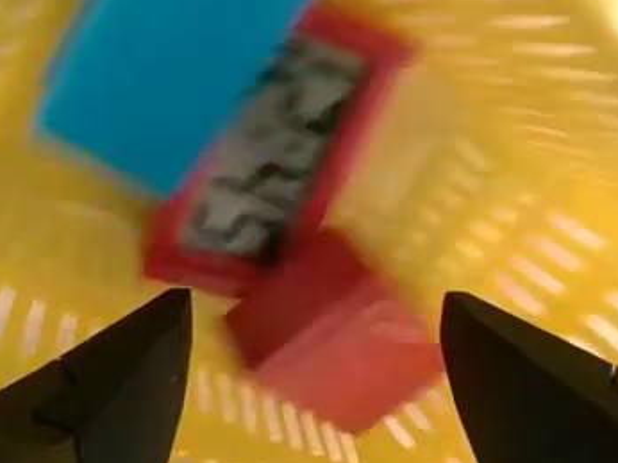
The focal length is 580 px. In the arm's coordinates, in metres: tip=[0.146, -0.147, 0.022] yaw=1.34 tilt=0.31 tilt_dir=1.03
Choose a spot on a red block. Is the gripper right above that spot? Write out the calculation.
Red block: pixel (336, 333)
Going straight down, the gripper lands at: (267, 242)
Error right in the image: about 0.011 m
Error up in the image: about -0.018 m
Image right, in the arm's axes = (cos(yaw), sin(yaw)) = (cos(1.34), sin(1.34)) = (0.229, 0.973)
Image up, in the arm's axes = (-sin(yaw), cos(yaw)) = (-0.973, 0.229)
Move = error right * image right + error up * image up = 0.011 * (0.229, 0.973) + (-0.018) * (-0.973, 0.229) = (0.020, 0.007) m
New position = tip + move = (0.146, -0.147) + (0.020, 0.007) = (0.166, -0.140) m
Distance to move = sqrt(0.020^2 + 0.007^2) = 0.021 m
Lined up (within 0.02 m)? 0.021 >= 0.02, so no
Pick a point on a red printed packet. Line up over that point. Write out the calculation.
Red printed packet: pixel (274, 154)
Going straight down, the gripper lands at: (267, 242)
Error right in the image: about 0.001 m
Error up in the image: about 0.022 m
Image right, in the arm's axes = (cos(yaw), sin(yaw)) = (cos(1.34), sin(1.34)) = (0.229, 0.973)
Image up, in the arm's axes = (-sin(yaw), cos(yaw)) = (-0.973, 0.229)
Move = error right * image right + error up * image up = 0.001 * (0.229, 0.973) + 0.022 * (-0.973, 0.229) = (-0.021, 0.006) m
New position = tip + move = (0.146, -0.147) + (-0.021, 0.006) = (0.125, -0.141) m
Distance to move = sqrt((-0.021)^2 + 0.006^2) = 0.022 m
Lined up before moving (within 0.02 m)? 0.022 >= 0.02, so no
